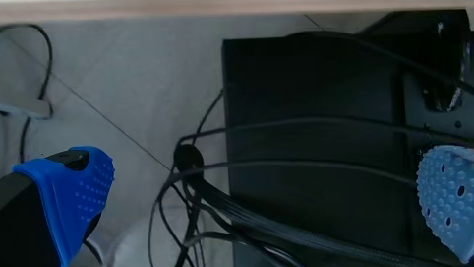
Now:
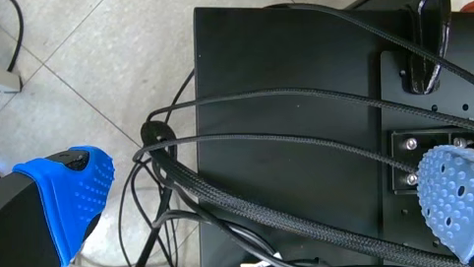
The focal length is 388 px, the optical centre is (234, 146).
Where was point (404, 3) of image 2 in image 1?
[424, 26]
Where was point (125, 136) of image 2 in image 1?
[150, 156]
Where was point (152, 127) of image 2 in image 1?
[184, 152]
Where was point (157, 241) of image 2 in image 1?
[186, 260]
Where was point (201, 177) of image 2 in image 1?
[234, 200]
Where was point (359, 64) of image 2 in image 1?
[382, 86]
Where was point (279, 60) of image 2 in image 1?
[305, 85]
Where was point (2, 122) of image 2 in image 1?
[34, 147]
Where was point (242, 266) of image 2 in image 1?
out of view
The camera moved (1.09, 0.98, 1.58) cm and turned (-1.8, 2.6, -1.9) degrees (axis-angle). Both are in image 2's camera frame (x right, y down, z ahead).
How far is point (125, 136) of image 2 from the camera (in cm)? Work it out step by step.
Match in image 1: (150, 156)
Lens distortion: small
Corrected for the turn = (150, 156) rotated by (1.8, -2.6, 1.9) degrees = (131, 141)
Disparity in x = 131 − 125 = 6 px, too small to triangulate
Estimated depth ≈ 78.5 cm
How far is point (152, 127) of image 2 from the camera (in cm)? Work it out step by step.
Match in image 1: (184, 152)
Lens distortion: small
Corrected for the turn = (184, 152) rotated by (1.8, -2.6, 1.9) degrees = (166, 138)
Disparity in x = 166 − 152 = 14 px
Pixels from centre = 166 − 234 = -68 px
Depth = (focal length × move right − pixels from centre × move ahead) ÷ disparity = (388 × 1.09 − (-68) × 1.58) ÷ 14 = (422.92 − (-107.44)) ÷ 14 = 530.36 ÷ 14 = 37.9 cm
